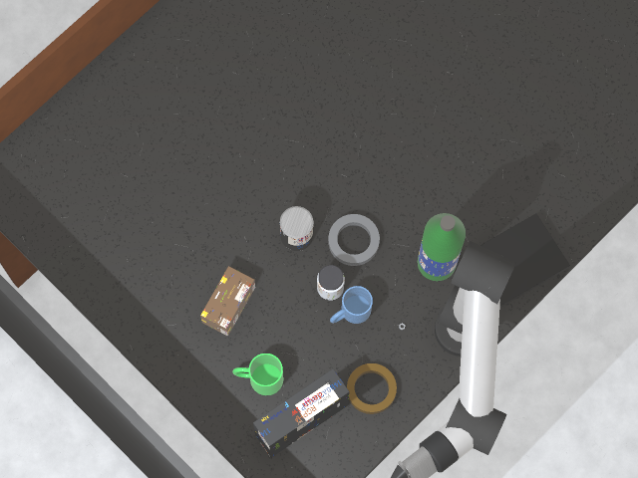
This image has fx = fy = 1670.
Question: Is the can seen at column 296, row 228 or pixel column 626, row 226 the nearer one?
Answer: The can seen at column 296, row 228.

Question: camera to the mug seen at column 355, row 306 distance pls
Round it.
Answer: About 3.7 m.

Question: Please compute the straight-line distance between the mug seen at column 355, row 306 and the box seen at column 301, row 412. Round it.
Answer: About 0.3 m.

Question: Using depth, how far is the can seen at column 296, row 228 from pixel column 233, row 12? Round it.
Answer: About 0.6 m.

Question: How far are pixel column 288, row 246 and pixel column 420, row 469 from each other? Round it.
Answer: About 0.7 m.

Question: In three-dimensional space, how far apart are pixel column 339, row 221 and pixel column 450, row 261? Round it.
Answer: About 0.3 m.

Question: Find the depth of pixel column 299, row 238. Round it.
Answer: About 3.7 m.

